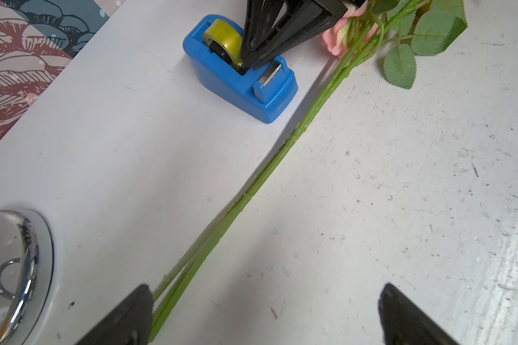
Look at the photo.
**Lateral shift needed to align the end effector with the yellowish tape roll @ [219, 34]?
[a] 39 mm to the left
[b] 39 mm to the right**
a

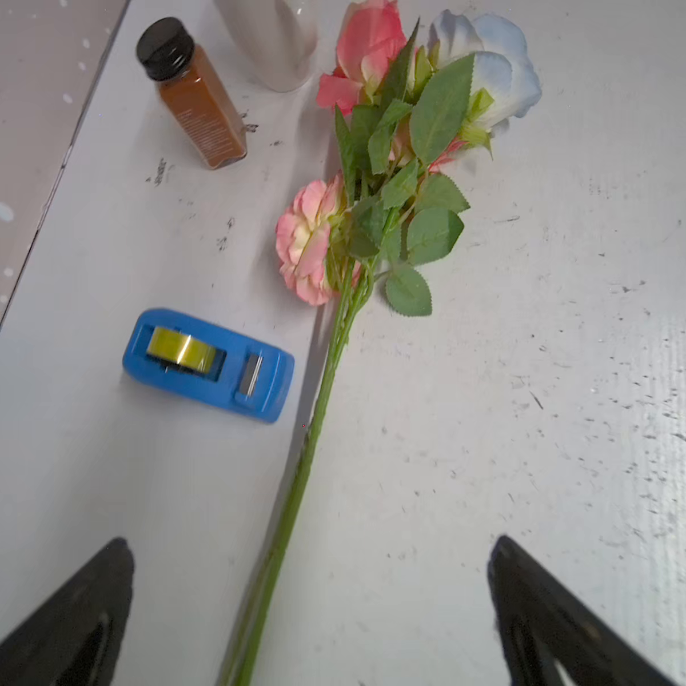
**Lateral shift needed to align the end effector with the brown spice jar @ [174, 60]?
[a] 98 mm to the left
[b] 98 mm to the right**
a

